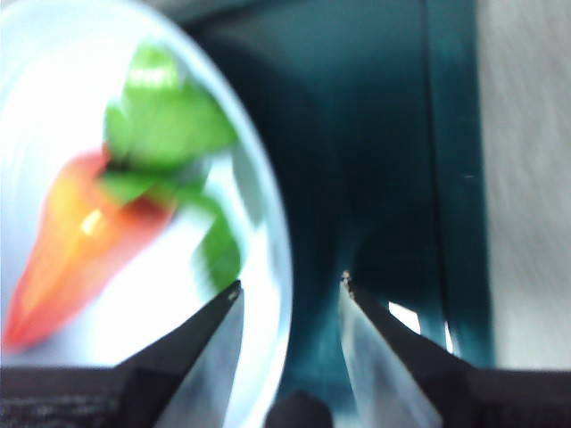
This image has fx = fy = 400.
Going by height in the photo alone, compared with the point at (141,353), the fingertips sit higher.
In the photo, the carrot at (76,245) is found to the left of the gripper.
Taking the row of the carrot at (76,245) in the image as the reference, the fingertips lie below it.
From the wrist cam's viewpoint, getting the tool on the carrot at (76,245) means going up.
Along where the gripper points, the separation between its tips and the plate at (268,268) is 0.025 m.
